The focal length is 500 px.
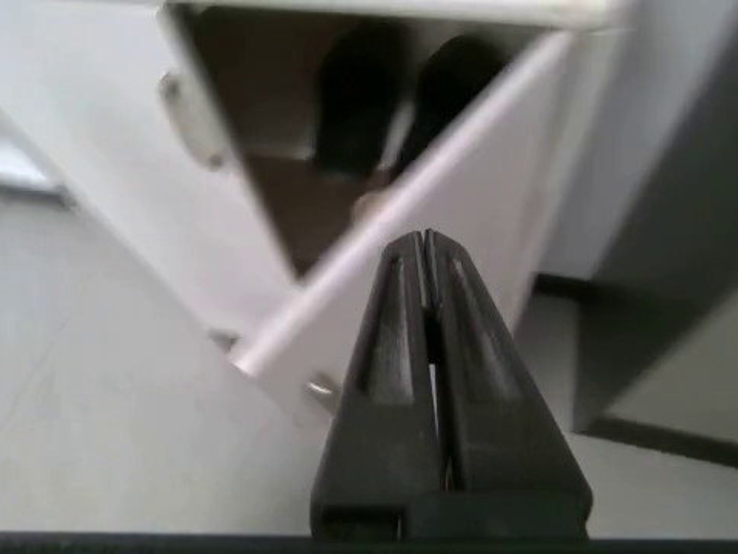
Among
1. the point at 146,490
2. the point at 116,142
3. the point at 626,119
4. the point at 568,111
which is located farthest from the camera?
the point at 146,490

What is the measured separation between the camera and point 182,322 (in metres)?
1.214

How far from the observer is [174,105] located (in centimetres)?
43.0

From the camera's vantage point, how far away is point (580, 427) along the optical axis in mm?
940

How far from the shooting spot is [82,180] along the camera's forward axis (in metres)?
0.601

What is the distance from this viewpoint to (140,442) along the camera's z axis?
1111 mm

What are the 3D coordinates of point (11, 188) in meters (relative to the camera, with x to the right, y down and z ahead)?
(-0.966, -0.240, 1.411)

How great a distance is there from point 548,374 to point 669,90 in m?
0.594

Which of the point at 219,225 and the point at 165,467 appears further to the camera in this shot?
the point at 165,467

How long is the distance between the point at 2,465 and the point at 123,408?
28.1 centimetres

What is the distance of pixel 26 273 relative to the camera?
1.344 m

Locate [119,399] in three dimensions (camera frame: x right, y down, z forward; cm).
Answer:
(-55.6, 27.3, 115.8)

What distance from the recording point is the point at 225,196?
550 mm

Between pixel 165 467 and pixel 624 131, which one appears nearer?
pixel 624 131

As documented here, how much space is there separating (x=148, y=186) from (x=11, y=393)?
0.934 meters

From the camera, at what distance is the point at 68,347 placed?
1.233 metres

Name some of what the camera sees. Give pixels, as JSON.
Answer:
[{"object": "metal handle", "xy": [317, 391]}]

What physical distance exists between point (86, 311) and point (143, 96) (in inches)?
38.96
